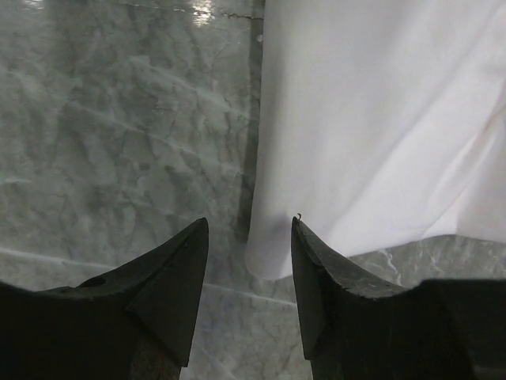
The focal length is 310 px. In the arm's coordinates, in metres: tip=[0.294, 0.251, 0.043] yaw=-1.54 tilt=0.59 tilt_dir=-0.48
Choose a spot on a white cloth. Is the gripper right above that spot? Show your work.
White cloth: at (382, 146)
Going straight down, the gripper lands at: (234, 202)
Offset right in the image: about 0.078 m
Offset up in the image: about 0.032 m
Image right, in the arm's axes = (cos(yaw), sin(yaw)) = (cos(-1.54), sin(-1.54)) = (0.031, -1.000)
Image up, in the arm's axes = (-sin(yaw), cos(yaw)) = (1.000, 0.031)
Move = offset right * image right + offset up * image up = 0.078 * (0.031, -1.000) + 0.032 * (1.000, 0.031) = (0.034, -0.077) m
Goal = tip + move = (0.294, 0.251) + (0.034, -0.077) = (0.328, 0.174) m
Distance to move = sqrt(0.034^2 + (-0.077)^2) = 0.084 m
Lined up (within 0.02 m)? 0.084 >= 0.02, so no
